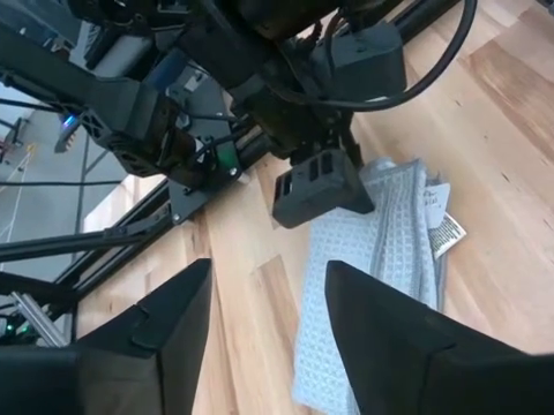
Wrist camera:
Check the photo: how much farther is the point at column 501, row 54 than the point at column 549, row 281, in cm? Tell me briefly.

Roughly 7.3 centimetres.

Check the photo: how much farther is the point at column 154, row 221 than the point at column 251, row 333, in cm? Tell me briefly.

Roughly 14.1 centimetres.

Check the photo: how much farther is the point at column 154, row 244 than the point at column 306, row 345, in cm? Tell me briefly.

Roughly 20.8 centimetres.

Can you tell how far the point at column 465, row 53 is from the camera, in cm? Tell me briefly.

34.4 centimetres or so.

